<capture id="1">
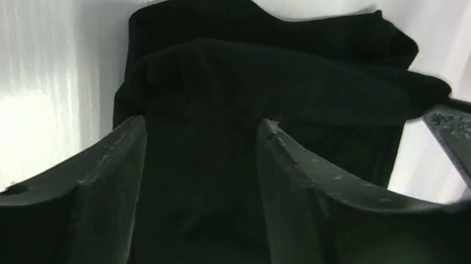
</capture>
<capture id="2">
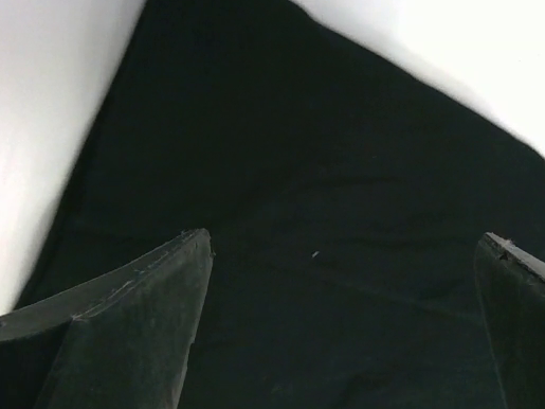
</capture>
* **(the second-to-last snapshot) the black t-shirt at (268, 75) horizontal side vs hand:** right
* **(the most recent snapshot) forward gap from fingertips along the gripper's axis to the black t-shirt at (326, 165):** 8.5 centimeters
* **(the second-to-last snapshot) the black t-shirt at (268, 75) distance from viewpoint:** 22.4 centimeters
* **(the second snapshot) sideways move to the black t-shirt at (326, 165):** left: 0.6 centimeters
